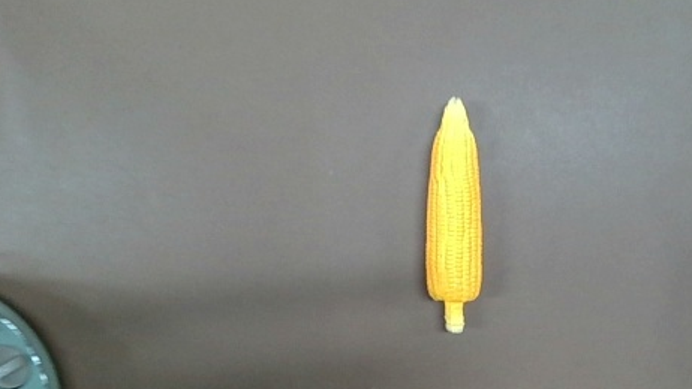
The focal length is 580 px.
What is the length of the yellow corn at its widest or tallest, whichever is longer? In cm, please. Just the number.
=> 20.9
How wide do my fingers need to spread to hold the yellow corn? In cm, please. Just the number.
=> 4.6
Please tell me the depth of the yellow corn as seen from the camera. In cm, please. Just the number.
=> 50.4
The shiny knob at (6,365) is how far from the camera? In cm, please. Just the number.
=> 50.2
